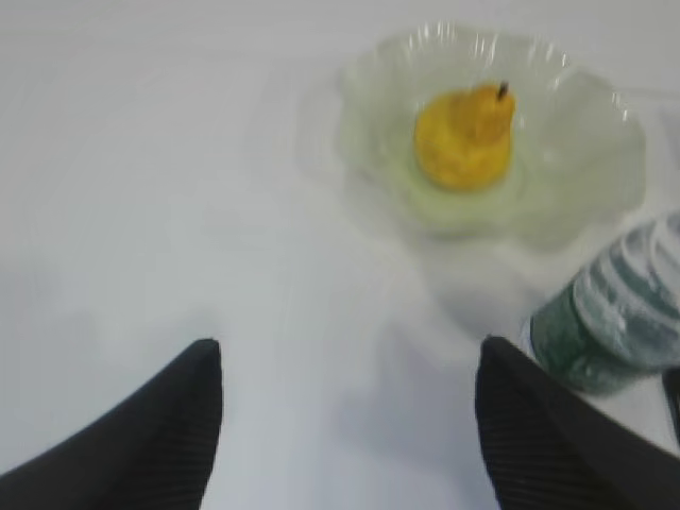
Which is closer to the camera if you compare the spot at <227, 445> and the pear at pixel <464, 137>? Pretty sure it's the spot at <227, 445>.
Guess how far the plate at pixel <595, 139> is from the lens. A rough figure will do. Approximately 39 cm.
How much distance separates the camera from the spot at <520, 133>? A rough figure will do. Looks like 42 cm.
